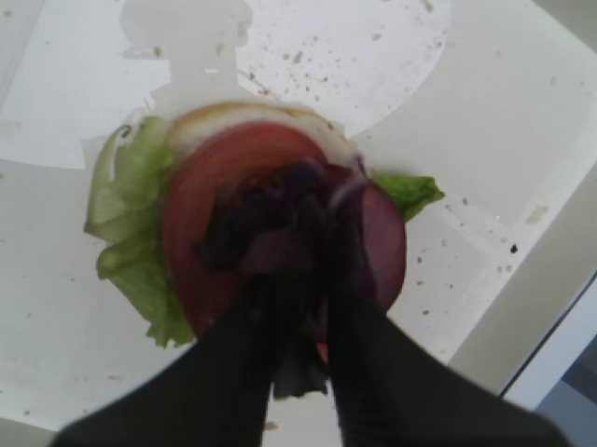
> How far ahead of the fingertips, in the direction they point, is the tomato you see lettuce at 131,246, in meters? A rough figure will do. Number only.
0.02
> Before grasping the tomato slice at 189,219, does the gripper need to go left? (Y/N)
Y
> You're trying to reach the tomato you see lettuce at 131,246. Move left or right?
left
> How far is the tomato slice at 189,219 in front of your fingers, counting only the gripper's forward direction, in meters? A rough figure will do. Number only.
0.02
